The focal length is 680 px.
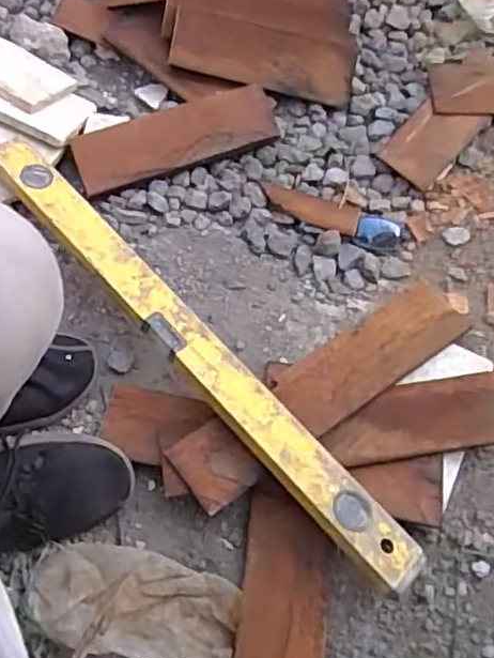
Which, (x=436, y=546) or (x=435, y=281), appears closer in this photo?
(x=436, y=546)

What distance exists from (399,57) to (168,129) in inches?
13.87

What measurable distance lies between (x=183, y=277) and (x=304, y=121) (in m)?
0.281

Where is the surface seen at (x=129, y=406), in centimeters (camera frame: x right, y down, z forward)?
(-12.4, 7.6, 72.8)

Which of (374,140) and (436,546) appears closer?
(436,546)

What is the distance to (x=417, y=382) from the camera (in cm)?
74.1

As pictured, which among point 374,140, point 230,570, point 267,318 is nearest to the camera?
point 230,570

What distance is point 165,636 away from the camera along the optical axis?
65.3 cm

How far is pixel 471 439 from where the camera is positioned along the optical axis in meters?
0.709

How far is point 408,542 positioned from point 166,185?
1.565 ft

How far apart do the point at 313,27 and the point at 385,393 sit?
0.478 meters

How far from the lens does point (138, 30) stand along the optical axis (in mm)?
883

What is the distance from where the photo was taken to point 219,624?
65.7 centimetres

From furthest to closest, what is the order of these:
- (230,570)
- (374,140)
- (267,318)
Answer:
(374,140) > (267,318) > (230,570)

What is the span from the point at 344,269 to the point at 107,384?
30.8 cm

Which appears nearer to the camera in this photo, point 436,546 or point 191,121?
point 436,546

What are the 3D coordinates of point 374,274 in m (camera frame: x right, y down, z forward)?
(0.151, -0.070, 0.825)

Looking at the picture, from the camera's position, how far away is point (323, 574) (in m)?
0.666

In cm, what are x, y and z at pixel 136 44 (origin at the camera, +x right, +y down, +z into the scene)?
(-15.2, -39.1, 88.8)

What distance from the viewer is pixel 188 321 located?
70.5cm

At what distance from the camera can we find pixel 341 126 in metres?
0.891

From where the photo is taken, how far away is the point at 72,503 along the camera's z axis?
2.116 ft

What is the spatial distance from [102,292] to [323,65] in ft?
1.356
